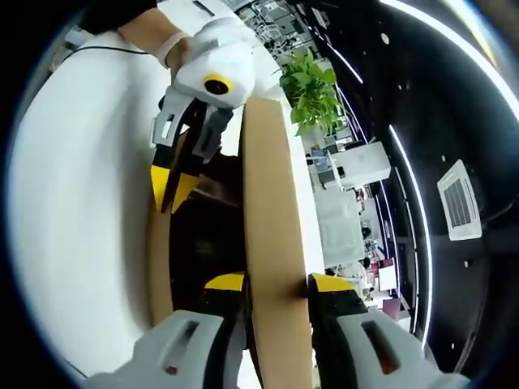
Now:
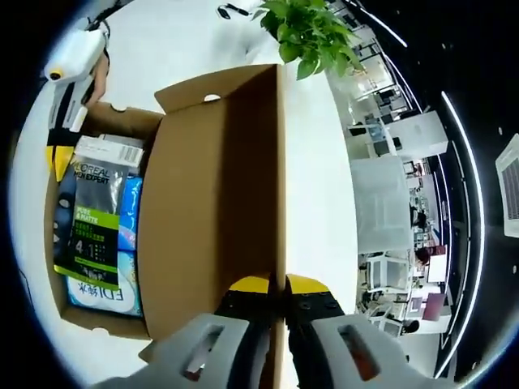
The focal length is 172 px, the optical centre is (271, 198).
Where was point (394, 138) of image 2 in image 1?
[338, 168]
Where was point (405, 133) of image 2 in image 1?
[349, 162]
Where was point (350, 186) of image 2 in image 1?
[315, 215]
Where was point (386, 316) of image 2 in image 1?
hidden
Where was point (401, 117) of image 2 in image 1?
[346, 148]
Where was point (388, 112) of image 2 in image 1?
[333, 142]
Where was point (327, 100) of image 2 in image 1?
[298, 144]
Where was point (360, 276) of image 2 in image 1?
hidden
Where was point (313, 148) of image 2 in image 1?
[296, 188]
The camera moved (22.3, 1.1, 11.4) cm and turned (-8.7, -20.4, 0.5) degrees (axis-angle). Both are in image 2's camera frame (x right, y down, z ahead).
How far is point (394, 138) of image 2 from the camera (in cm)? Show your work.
Same point in image 1: (338, 168)
Lens distortion: too large to triangulate
Estimated depth ≈ 358.3 cm
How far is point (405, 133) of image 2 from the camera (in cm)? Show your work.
Same point in image 1: (349, 162)
Lens distortion: too large to triangulate
Estimated depth ≈ 334.1 cm
